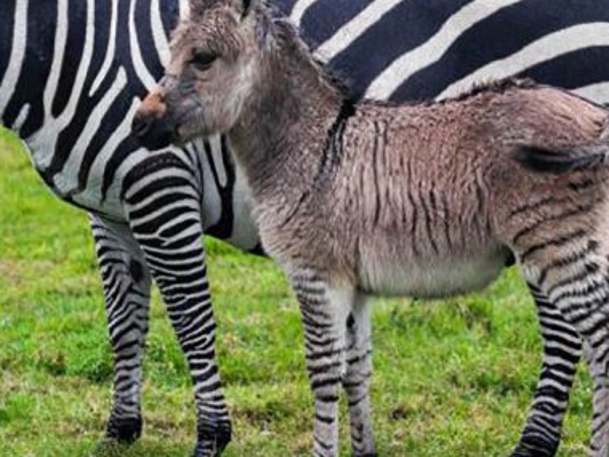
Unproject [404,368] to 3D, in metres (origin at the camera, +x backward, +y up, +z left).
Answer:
(-8.69, -0.80, -0.57)

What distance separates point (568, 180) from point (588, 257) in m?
0.31

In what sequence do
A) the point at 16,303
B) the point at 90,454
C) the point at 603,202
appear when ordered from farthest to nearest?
the point at 16,303, the point at 90,454, the point at 603,202

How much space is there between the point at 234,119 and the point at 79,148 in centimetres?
93

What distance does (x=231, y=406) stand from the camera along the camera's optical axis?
7.89m

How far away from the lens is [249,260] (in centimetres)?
1134

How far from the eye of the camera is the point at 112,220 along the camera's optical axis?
7.15 m

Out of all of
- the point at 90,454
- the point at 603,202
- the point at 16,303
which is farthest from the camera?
the point at 16,303

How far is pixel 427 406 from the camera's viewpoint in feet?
26.2

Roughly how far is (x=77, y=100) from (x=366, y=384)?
5.98 ft

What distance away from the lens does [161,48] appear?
686 cm

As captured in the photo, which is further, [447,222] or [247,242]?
[247,242]

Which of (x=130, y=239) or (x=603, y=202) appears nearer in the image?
(x=603, y=202)

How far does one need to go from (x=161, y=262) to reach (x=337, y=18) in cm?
142

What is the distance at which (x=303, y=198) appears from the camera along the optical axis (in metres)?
6.15

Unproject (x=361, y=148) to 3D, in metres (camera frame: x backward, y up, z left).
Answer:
(-6.18, 0.33, -0.23)

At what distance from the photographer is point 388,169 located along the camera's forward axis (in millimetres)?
6087

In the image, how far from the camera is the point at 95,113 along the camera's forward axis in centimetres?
674

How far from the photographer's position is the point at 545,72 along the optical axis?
23.2ft

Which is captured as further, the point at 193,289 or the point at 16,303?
the point at 16,303

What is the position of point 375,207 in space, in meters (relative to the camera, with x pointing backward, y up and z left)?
(-6.06, 0.08, -0.29)

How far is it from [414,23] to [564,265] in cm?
171

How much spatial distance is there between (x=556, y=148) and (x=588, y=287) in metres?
0.57
